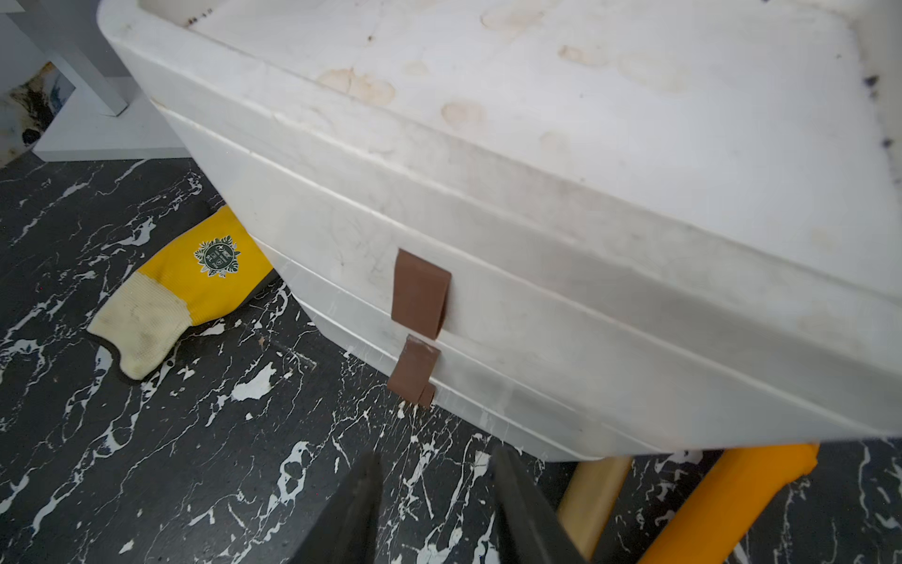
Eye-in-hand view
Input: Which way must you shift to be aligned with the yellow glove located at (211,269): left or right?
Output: Looks like left.
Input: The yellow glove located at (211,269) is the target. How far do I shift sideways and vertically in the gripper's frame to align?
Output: It's 23.7 centimetres to the left and 4.1 centimetres down.
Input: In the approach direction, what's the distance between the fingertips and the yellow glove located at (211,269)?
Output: It's 23.2 centimetres.
